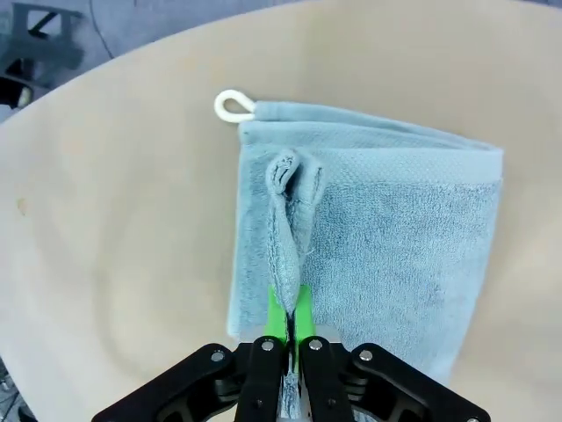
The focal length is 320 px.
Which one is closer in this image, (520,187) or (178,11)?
(520,187)

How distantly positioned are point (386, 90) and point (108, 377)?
0.395 m

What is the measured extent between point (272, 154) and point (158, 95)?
102 millimetres

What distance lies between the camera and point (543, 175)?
0.175 metres

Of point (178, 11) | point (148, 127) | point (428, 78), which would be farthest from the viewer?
point (178, 11)

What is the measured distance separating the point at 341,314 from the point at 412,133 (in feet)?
0.406

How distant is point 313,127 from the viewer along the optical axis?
0.644ft

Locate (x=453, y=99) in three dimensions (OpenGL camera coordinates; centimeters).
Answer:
(11.3, 7.8, -18.0)

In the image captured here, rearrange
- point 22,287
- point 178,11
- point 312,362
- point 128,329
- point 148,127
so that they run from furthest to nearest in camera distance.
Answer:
point 178,11 > point 22,287 > point 128,329 > point 148,127 > point 312,362

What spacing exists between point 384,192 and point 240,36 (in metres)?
0.144

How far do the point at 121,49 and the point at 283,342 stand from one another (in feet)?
4.741

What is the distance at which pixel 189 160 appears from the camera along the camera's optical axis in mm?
221

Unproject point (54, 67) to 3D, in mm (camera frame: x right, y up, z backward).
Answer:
(-1156, 763, -1177)

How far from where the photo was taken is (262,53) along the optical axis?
196 millimetres

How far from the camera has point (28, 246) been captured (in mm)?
279

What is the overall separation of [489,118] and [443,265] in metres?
0.105

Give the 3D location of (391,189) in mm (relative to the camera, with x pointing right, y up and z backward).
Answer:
(61, 16, -171)

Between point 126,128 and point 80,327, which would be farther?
point 80,327

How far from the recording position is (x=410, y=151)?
6.53 inches

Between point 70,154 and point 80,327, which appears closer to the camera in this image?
point 70,154

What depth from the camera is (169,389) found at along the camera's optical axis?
83mm

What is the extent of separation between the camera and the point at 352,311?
192 mm

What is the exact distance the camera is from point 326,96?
195 millimetres
